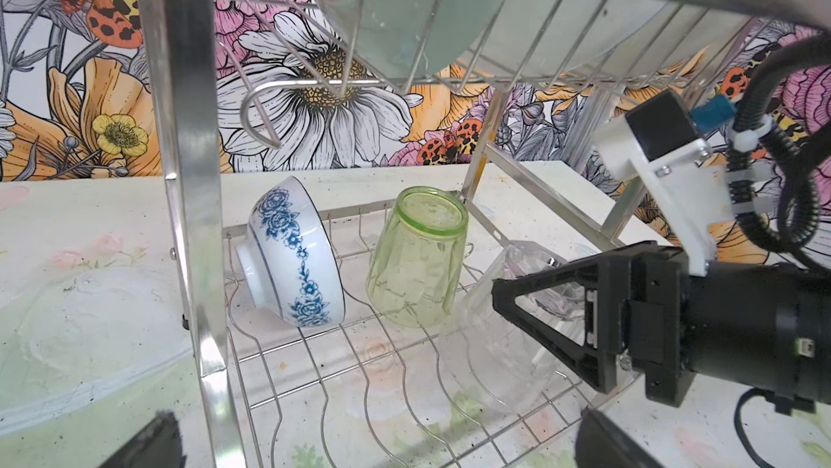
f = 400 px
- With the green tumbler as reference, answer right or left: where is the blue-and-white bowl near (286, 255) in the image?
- Left
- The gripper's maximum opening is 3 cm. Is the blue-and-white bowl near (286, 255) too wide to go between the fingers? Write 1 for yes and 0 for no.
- 1
